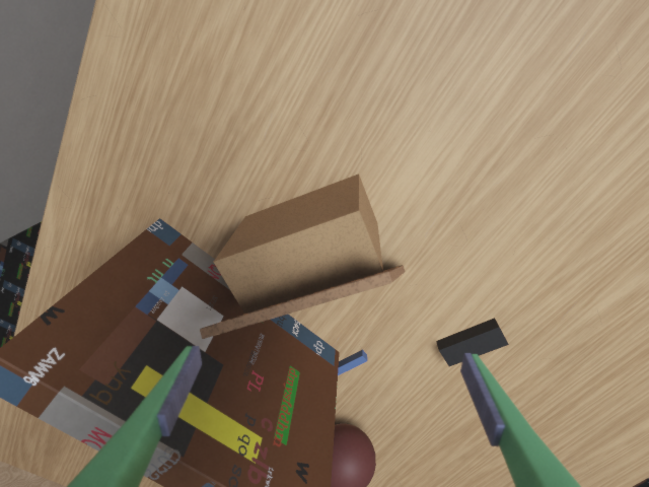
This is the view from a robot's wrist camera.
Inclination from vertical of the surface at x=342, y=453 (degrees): 25
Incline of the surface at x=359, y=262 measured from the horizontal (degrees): 0
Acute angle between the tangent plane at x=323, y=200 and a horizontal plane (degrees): 90
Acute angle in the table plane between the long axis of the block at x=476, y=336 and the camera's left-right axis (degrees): 32
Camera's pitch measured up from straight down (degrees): 27
